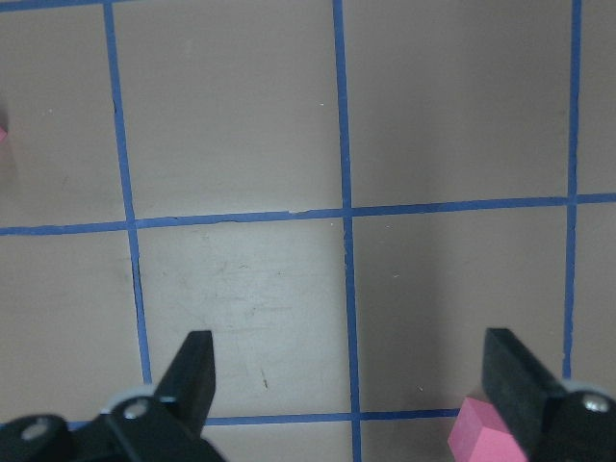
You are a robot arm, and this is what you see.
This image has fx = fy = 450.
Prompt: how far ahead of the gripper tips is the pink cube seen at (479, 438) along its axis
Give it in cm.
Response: 25.3 centimeters.

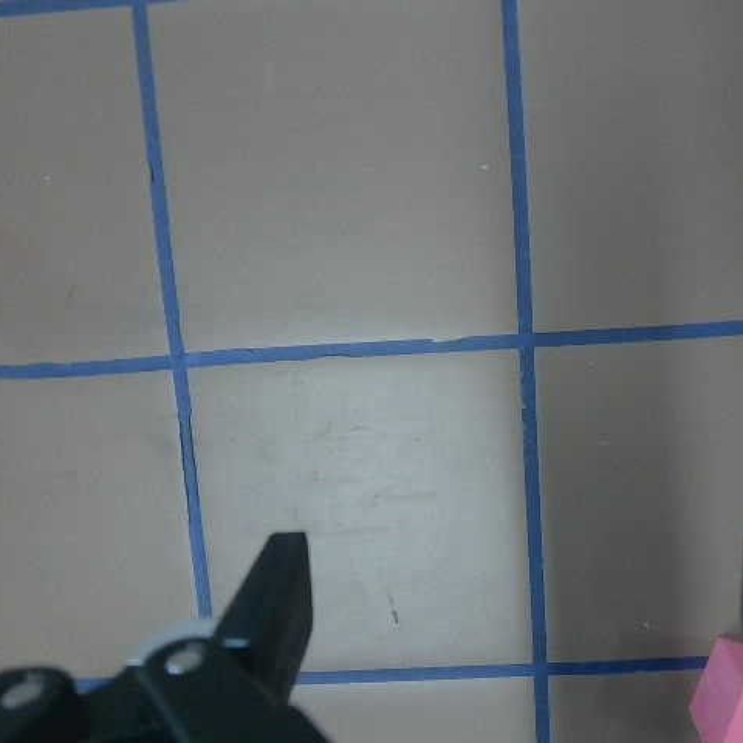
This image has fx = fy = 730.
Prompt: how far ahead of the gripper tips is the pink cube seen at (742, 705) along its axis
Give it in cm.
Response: 25.2 centimeters.

